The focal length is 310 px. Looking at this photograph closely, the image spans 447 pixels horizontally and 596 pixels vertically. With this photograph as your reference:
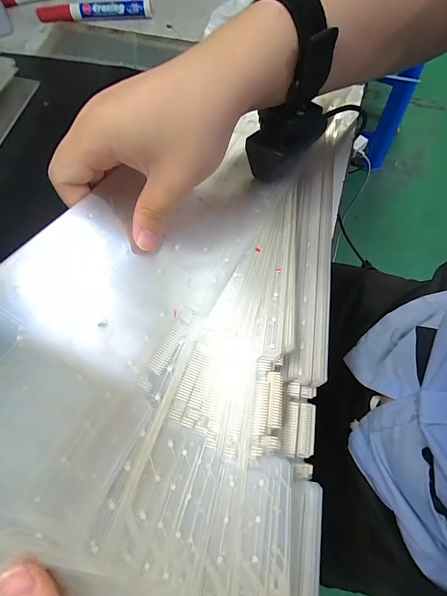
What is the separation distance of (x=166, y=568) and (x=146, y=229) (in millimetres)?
197

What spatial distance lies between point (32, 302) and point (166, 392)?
0.306ft

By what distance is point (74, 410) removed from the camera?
174 mm

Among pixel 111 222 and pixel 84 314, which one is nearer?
pixel 84 314

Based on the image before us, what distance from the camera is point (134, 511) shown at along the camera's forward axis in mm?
172

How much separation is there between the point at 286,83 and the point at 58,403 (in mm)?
230

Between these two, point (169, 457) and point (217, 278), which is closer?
point (169, 457)

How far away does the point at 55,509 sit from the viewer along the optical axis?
156 mm

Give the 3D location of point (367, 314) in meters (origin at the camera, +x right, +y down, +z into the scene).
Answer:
(0.206, 0.024, 0.450)

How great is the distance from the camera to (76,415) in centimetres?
17.4

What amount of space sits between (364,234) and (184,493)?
1.557 meters

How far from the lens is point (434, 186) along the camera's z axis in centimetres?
169.2

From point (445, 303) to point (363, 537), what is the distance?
30.5cm

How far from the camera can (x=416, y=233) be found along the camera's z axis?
159.9 centimetres

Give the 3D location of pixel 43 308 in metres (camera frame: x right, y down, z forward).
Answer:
(-0.101, 0.006, 0.177)

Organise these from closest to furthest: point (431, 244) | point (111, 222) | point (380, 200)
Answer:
point (111, 222)
point (380, 200)
point (431, 244)

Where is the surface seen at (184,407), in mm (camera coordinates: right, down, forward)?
(-24, 68, 197)

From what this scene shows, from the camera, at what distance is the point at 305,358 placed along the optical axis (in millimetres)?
229

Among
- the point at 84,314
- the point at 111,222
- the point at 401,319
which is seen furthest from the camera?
the point at 401,319

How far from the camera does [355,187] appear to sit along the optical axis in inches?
36.40

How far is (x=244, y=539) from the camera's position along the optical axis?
0.178 m

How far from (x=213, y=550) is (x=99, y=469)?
7.8cm

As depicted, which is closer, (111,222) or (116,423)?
(116,423)
